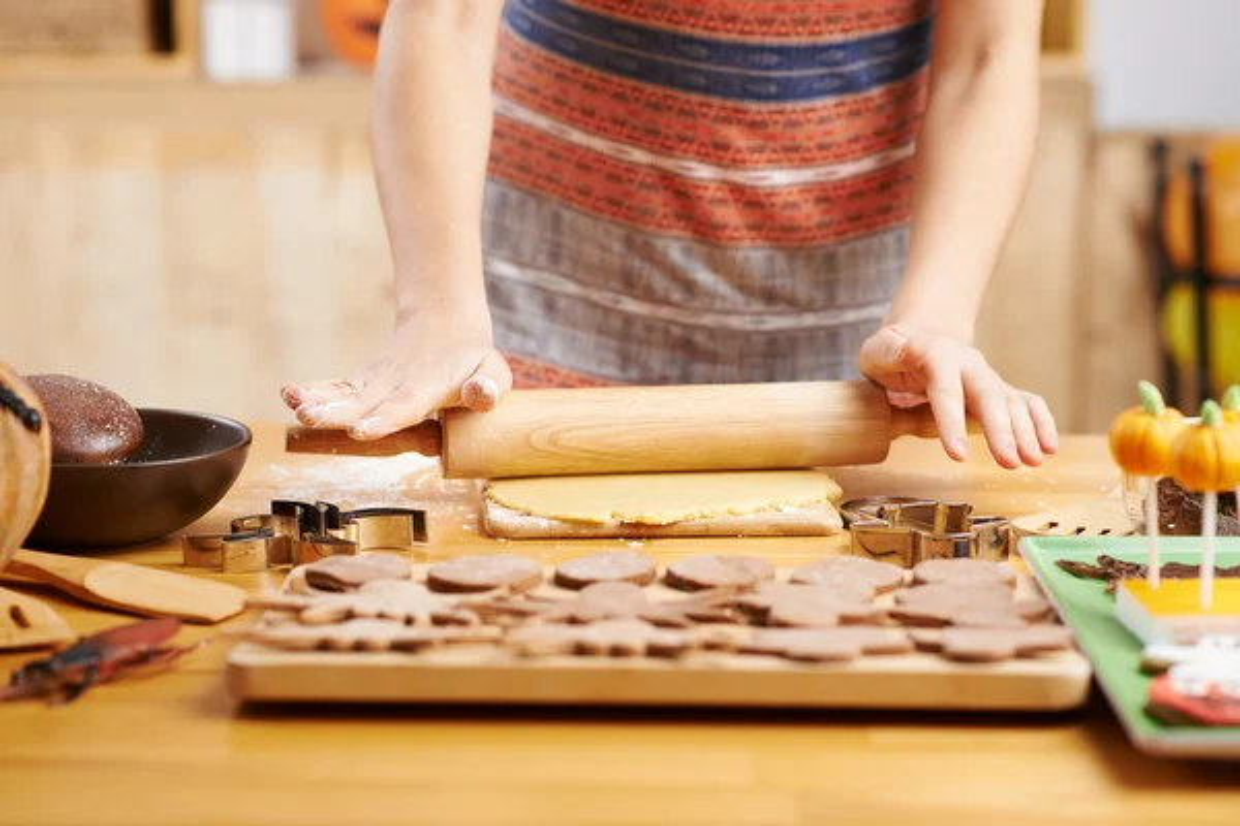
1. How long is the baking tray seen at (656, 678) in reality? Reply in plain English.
around 37 cm
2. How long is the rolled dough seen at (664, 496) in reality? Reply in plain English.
around 20 cm
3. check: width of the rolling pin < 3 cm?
no
